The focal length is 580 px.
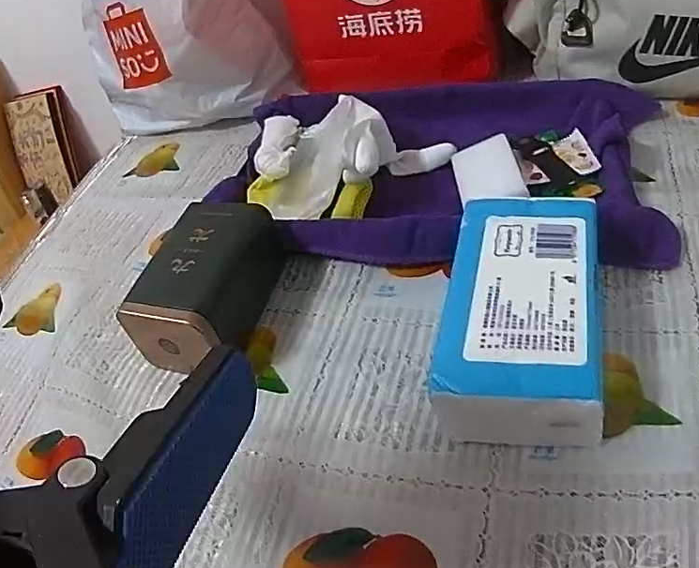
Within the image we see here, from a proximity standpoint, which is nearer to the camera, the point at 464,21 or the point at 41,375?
the point at 41,375

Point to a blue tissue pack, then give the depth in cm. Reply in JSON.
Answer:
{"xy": [522, 312], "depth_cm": 30.6}

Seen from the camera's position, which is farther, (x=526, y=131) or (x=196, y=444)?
(x=526, y=131)

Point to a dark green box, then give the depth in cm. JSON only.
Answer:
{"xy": [207, 284], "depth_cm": 38.4}

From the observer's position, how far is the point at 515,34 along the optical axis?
1.811ft

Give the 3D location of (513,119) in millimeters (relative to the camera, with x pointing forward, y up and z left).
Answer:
(530, 160, -158)

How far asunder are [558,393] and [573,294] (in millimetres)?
65

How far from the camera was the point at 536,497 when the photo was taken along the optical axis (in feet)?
0.945

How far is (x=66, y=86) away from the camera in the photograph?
0.926 metres

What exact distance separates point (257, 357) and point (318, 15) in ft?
1.276

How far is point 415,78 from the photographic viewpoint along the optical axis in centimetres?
60.8

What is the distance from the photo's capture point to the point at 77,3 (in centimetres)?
79.8

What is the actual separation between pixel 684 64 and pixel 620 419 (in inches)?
14.99

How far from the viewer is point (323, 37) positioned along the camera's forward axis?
2.003 feet

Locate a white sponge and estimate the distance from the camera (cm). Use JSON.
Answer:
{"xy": [489, 162], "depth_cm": 43.5}

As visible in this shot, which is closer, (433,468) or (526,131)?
(433,468)

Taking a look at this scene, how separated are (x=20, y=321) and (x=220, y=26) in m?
0.377

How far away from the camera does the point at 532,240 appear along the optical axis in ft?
1.118

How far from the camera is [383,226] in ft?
1.379

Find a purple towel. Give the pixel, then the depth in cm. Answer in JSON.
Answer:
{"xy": [479, 106], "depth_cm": 54.3}

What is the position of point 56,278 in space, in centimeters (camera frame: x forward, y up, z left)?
(53.7, -0.6, 30.2)
